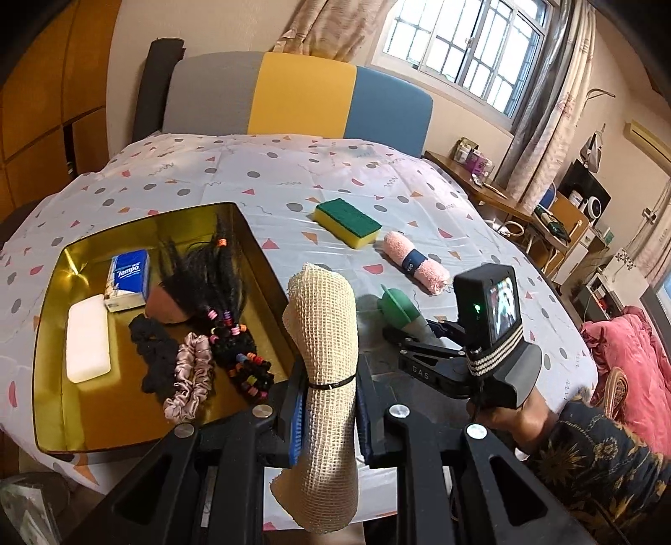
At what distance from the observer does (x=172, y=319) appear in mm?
218

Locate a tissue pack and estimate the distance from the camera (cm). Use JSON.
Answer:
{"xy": [128, 285], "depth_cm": 21.9}

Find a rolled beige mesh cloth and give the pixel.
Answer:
(325,360)

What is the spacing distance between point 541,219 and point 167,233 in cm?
204.4

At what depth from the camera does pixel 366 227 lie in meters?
0.416

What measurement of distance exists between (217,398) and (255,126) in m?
0.984

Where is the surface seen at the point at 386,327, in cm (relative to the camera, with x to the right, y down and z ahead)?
(6.8, 4.1, 30.7)

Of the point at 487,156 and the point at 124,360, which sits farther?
the point at 487,156

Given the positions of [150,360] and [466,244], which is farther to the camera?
[466,244]

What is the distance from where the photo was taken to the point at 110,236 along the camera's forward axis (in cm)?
25.4

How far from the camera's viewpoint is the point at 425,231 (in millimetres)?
532

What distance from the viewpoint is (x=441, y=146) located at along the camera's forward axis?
1.264 meters

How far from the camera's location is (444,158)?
1.235 metres

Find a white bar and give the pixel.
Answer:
(87, 343)

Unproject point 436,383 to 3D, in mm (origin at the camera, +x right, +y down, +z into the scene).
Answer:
(94, 80, 205)

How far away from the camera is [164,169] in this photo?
46.6 cm

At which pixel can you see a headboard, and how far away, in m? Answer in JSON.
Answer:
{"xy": [293, 100], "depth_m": 0.782}

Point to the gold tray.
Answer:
[54,411]

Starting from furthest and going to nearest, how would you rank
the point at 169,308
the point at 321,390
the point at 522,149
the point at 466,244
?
the point at 522,149 → the point at 466,244 → the point at 169,308 → the point at 321,390

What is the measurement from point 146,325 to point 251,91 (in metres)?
0.968

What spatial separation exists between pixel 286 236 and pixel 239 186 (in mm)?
195

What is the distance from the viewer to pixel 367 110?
84.6 cm
